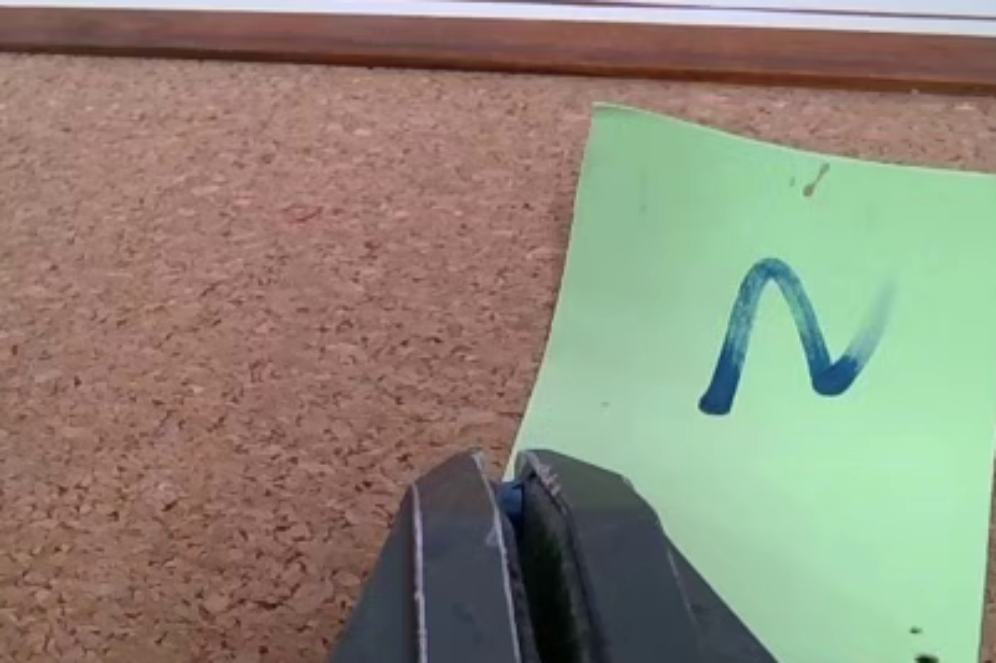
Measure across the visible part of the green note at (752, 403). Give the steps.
True size ≈ 5.5 cm
Endpoints: (542, 367), (995, 446)
Size in pixels = √((995 - 542)² + (446 - 367)²) = 460 px
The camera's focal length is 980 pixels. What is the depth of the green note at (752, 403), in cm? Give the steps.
Distance = focal length · true size / size in pixels = 980 · 5.5 / 460 = 11.7 cm
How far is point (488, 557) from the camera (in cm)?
7.8
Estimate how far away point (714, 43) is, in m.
0.182
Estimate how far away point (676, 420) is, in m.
0.121
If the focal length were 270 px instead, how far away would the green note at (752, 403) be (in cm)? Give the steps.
Distance = focal length · true size / size in pixels = 270 · 5.5 / 460 = 3.2 cm
